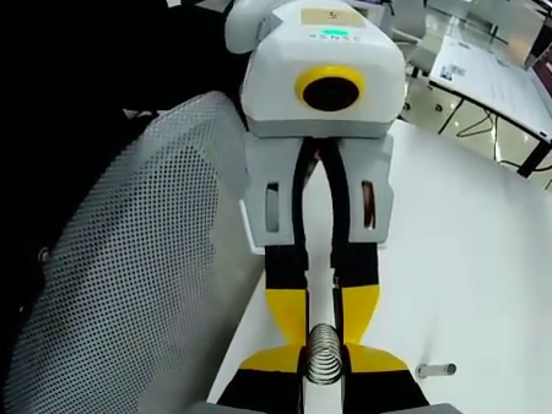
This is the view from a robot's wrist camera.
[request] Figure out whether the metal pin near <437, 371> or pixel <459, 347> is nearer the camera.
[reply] The metal pin near <437, 371>.
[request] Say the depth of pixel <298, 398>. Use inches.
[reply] 2.5 inches.
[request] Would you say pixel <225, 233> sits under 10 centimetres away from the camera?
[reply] No.
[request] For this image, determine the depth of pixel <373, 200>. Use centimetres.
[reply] 12.9 centimetres.
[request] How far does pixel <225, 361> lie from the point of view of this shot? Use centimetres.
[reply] 22.2 centimetres.
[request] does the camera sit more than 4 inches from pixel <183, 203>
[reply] Yes.
